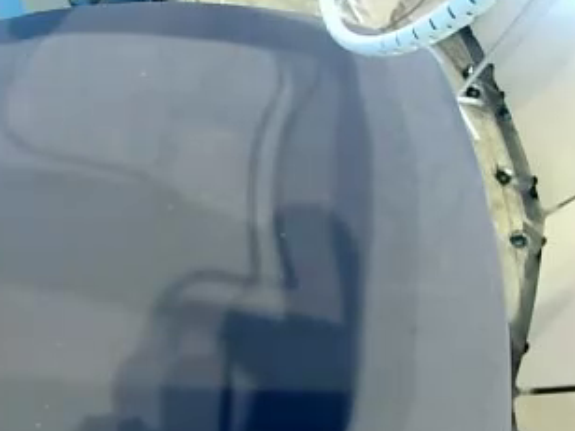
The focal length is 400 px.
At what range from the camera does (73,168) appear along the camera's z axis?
13.67 inches

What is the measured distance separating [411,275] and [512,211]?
1521mm

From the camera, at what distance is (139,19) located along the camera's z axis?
1.518 feet

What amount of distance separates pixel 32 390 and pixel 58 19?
1.586 ft

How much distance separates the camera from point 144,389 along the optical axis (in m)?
0.280

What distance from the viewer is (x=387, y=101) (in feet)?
1.621

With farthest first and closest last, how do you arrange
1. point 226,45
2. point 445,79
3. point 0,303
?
point 445,79 → point 226,45 → point 0,303

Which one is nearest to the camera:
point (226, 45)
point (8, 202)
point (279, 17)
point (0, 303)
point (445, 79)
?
point (0, 303)

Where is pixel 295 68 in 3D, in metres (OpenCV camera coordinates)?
(0.020, -0.186, 0.476)

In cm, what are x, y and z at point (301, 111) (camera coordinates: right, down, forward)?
(2.1, -12.0, 44.5)

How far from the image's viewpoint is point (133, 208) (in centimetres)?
34.4

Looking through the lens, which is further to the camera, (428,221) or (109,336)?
(428,221)

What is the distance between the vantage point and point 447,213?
17.42 inches

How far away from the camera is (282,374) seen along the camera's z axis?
31.6 cm

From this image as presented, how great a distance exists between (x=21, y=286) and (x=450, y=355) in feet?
1.390

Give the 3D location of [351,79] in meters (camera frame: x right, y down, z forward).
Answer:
(0.091, -0.179, 0.494)

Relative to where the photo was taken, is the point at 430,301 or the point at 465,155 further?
the point at 465,155

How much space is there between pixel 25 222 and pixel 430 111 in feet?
1.668

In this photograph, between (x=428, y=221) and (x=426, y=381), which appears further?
(x=428, y=221)

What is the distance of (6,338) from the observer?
0.263m

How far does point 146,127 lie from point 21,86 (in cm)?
17.6

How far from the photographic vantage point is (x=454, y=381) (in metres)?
0.359

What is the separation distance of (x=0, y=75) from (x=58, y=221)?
244 millimetres
